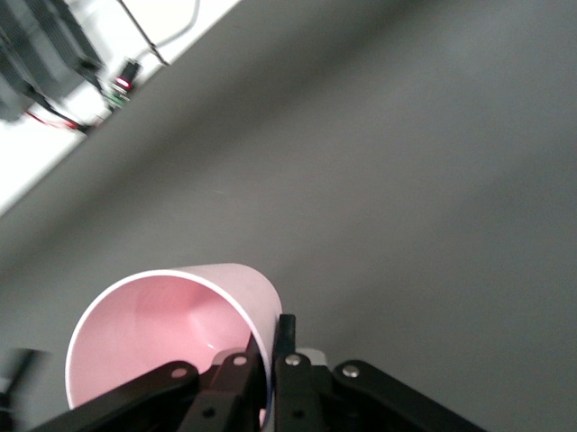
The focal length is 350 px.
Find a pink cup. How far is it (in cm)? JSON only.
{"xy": [159, 317], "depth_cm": 17.9}
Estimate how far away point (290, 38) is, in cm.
58.5
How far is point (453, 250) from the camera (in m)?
0.58
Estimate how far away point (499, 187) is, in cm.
55.3
